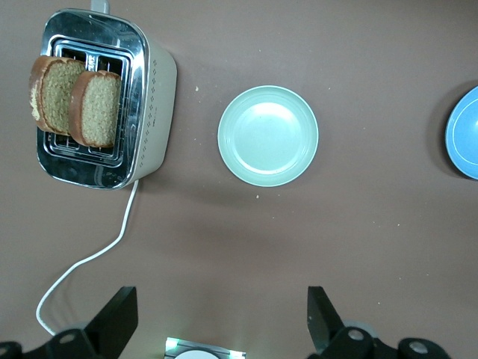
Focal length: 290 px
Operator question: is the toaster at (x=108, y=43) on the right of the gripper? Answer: nope
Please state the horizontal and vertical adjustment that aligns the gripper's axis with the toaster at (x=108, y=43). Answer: 6.8 inches to the left, then 9.2 inches up
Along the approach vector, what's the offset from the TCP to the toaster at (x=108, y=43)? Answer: about 9.9 inches
